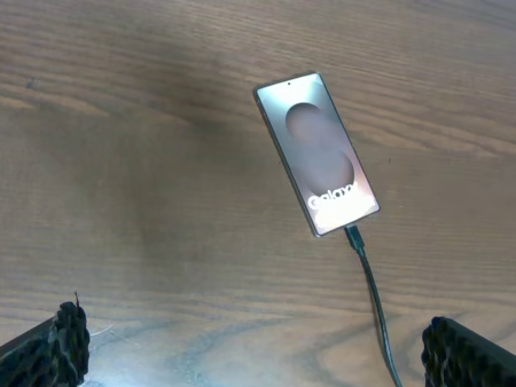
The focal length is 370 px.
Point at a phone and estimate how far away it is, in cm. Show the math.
Position in the image: (333, 189)
Edges: (284, 79), (347, 223)
Apparent size = sqrt((347 - 284)^2 + (223 - 79)^2) = 157 px
Physical size ≈ 16.0 cm
Depth = focal length * physical size / apparent size = 370 * 16.0 / 157 = 37.7 cm
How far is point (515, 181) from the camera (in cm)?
44.7
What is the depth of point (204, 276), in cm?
32.8
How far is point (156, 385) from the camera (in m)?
0.300
